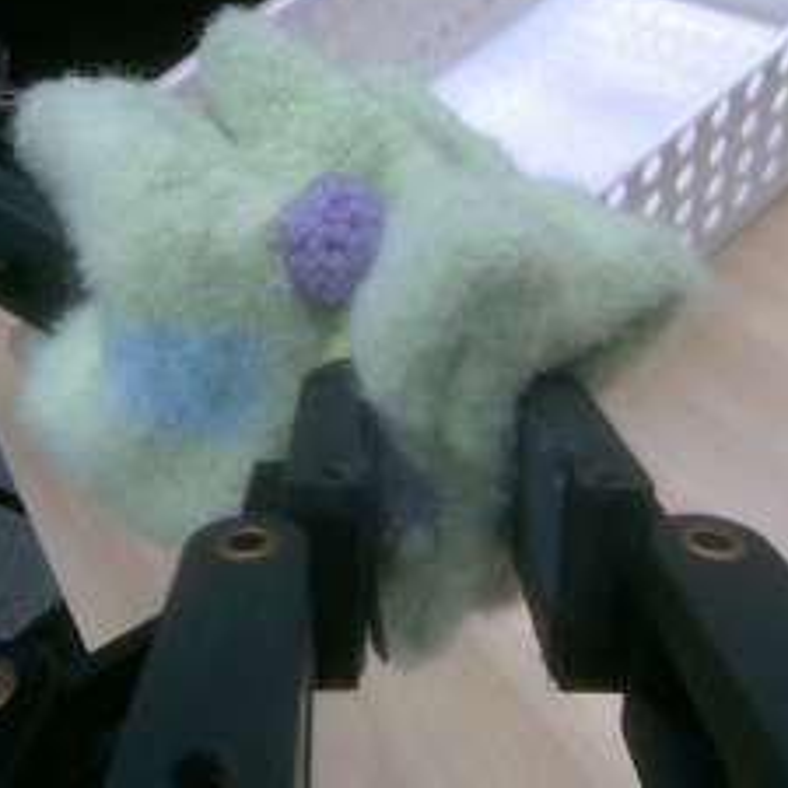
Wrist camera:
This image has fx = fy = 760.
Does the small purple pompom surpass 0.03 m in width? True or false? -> False.
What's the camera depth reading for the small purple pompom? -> 0.093 m.
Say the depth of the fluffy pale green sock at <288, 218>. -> 0.094 m.
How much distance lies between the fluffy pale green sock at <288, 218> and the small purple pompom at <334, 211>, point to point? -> 0.006 m.
